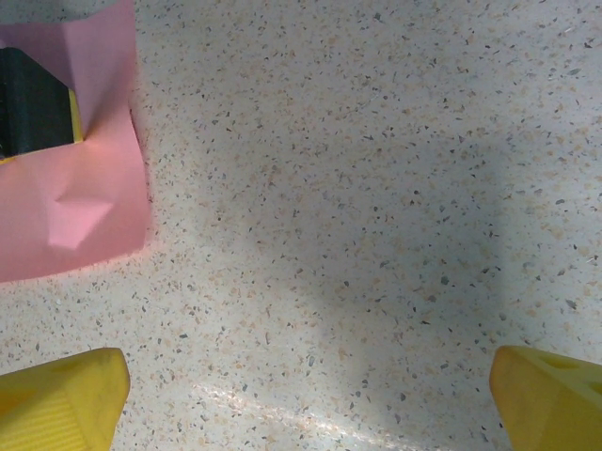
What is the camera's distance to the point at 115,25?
0.27 metres

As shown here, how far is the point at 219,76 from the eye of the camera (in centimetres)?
23.1

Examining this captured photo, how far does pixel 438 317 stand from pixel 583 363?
94 millimetres

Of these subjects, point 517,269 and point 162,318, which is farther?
point 162,318

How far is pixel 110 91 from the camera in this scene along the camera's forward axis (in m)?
0.26

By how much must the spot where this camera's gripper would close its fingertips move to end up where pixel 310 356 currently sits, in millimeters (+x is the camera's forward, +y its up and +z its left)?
(95, -31, -3)

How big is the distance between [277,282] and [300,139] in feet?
0.26

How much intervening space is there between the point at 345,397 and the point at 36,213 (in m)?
0.25

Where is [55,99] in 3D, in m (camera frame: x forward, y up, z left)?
(0.221, 0.079, 0.149)

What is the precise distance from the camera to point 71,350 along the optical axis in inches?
9.63

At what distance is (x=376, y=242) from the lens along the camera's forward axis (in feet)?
0.60

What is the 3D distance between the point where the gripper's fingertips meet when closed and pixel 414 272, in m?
0.10

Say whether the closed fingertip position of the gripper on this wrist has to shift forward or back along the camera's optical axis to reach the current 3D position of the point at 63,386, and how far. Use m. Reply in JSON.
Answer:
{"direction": "back", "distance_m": 0.021}

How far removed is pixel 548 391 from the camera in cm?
7.2

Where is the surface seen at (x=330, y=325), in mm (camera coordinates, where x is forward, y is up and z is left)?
(187, -49, -14)

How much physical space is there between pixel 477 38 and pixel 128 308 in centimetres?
24.9

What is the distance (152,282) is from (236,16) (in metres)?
0.18

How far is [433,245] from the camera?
6.86 inches

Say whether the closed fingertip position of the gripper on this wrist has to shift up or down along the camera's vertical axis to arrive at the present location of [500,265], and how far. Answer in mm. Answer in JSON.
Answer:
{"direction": "up", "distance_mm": 18}

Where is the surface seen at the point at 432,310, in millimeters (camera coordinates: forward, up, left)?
(171, -38, -60)

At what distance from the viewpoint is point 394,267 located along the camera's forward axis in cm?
17.9

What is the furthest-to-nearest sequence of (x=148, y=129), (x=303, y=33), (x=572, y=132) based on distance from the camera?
(x=148, y=129) > (x=303, y=33) > (x=572, y=132)

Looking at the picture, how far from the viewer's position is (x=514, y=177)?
0.17m

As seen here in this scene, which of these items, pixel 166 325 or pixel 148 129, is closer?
pixel 166 325

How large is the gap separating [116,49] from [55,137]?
0.302ft

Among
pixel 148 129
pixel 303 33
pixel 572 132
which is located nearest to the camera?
pixel 572 132

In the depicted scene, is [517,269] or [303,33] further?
[303,33]
